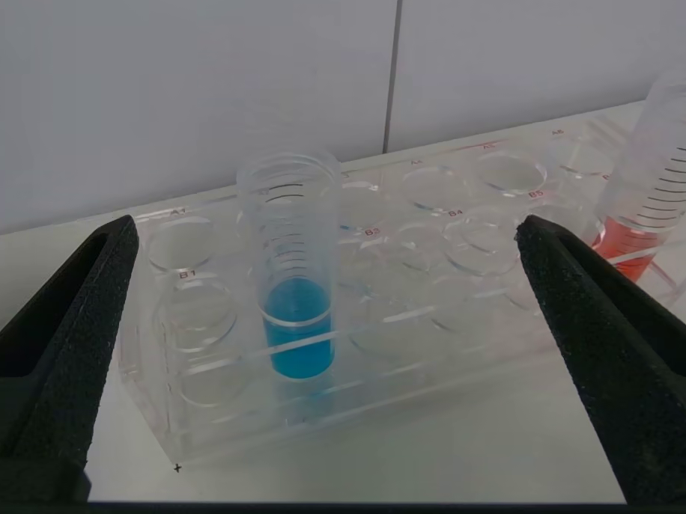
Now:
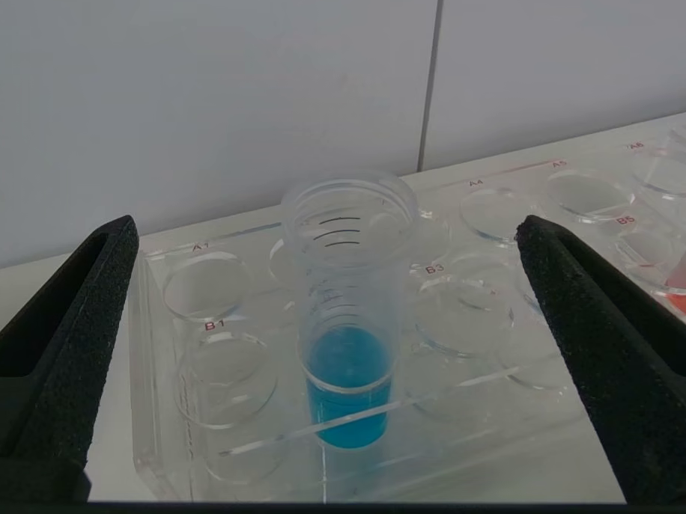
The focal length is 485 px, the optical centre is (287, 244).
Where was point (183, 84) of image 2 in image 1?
[160, 68]
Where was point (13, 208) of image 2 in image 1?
[5, 176]
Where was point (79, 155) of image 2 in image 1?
[66, 129]
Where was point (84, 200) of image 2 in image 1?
[70, 169]
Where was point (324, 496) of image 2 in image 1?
[278, 412]
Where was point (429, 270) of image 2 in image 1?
[368, 232]
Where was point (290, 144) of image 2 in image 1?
[255, 124]
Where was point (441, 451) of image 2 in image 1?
[373, 378]
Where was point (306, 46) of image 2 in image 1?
[270, 37]
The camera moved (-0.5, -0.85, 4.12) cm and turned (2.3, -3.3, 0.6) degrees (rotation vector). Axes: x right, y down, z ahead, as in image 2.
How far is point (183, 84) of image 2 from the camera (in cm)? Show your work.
Match in image 1: (160, 68)
Lens distortion: small
Without the rotation = (160, 68) rotated by (-2.3, 3.3, -0.6) degrees = (189, 93)
Parallax in y = 93 - 84 = 9 px, too small to triangulate
Estimated depth ~ 25.0 cm
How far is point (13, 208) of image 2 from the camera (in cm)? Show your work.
Match in image 1: (5, 176)
Lens distortion: small
Without the rotation = (5, 176) rotated by (-2.3, 3.3, -0.6) degrees = (42, 200)
Parallax in x = 42 - 13 = 29 px
Pixels from centre = 42 - 287 = -245 px
Depth = (focal length * move right - pixels from centre * move ahead) / parallax = (485 * (-0.5) - (-245) * 4.12) / 29 = (-242.5 - (-1009.4)) / 29 = 766.9 / 29 = 26.4 cm
